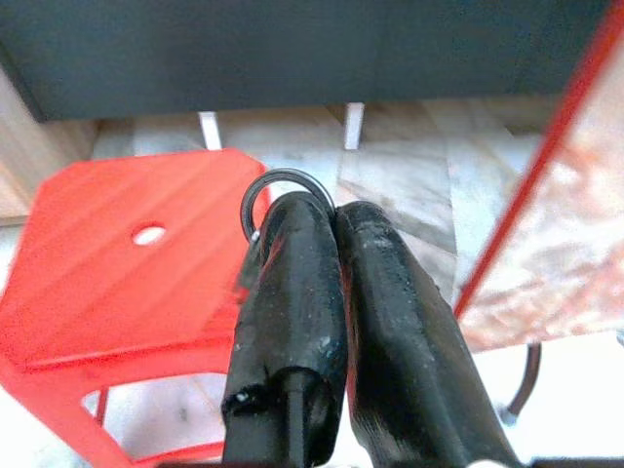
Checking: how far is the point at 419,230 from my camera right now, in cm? 96.2 cm or so.
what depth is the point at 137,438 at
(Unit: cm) Somewhere near 65.2 cm.
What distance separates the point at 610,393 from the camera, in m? I'd estimate 0.727 m.
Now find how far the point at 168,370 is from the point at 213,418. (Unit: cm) Close to 39.6 cm.
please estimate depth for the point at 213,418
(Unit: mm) 676 mm.
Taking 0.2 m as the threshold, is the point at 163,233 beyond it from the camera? Yes
